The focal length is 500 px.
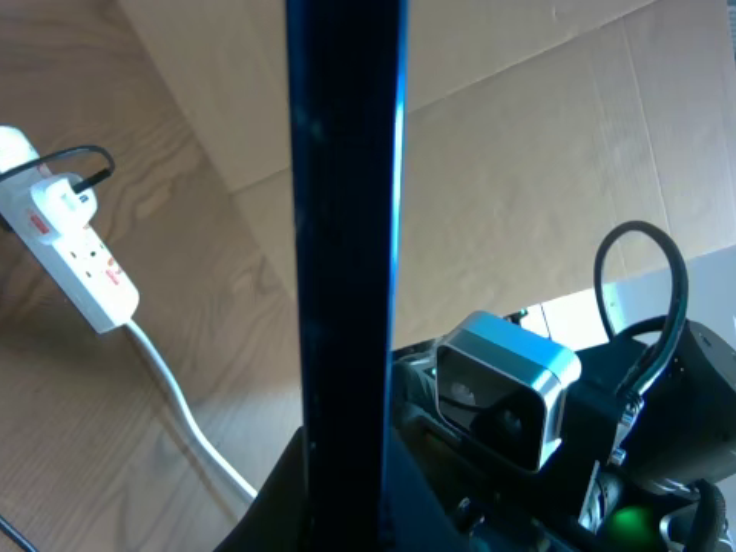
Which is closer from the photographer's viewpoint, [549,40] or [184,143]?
[549,40]

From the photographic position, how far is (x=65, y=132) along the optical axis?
1.776 feet

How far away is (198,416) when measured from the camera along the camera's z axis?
588 millimetres

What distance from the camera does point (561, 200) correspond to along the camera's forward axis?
84.9 cm

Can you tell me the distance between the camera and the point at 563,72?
76.0cm

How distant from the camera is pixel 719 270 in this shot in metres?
3.739

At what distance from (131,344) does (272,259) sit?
1.497ft

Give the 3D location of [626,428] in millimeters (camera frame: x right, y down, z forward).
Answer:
(109, 65, 214)

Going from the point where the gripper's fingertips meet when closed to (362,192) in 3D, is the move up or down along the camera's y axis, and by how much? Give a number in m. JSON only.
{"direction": "up", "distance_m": 0.043}

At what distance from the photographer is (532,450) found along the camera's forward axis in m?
0.171

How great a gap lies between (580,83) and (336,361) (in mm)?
831

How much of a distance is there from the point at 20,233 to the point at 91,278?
70 mm

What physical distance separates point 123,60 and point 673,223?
2.960 feet

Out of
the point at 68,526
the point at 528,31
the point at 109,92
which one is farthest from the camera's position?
the point at 528,31

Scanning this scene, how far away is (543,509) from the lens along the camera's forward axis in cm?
20.2

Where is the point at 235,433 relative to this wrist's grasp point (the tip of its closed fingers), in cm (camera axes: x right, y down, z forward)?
(-17.0, 17.3, 55.2)

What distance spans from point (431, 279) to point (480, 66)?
14.72 inches

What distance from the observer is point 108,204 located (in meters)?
0.568

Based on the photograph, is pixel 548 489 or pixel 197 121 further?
pixel 197 121

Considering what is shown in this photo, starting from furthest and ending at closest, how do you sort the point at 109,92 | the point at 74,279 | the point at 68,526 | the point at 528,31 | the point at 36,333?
the point at 528,31, the point at 109,92, the point at 74,279, the point at 36,333, the point at 68,526

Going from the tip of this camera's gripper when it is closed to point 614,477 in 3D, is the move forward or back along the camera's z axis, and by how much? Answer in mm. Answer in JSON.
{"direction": "forward", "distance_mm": 134}

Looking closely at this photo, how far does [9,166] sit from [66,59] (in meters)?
0.249

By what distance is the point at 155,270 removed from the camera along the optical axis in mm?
609

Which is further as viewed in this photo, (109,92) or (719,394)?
(109,92)

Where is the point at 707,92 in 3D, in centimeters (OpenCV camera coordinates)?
(49.7, -26.9, 74.3)

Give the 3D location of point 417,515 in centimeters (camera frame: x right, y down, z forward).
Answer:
(0.6, 2.9, 6.1)

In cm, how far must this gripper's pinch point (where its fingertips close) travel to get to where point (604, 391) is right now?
16.9
